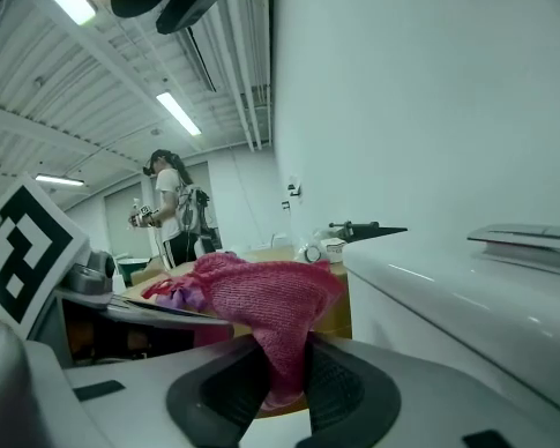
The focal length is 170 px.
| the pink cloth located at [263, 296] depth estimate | 0.08 meters. |
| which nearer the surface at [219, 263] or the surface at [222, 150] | The surface at [219, 263]. |
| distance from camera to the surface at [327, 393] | 0.06 meters. |
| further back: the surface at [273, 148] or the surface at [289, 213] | The surface at [273, 148]. |
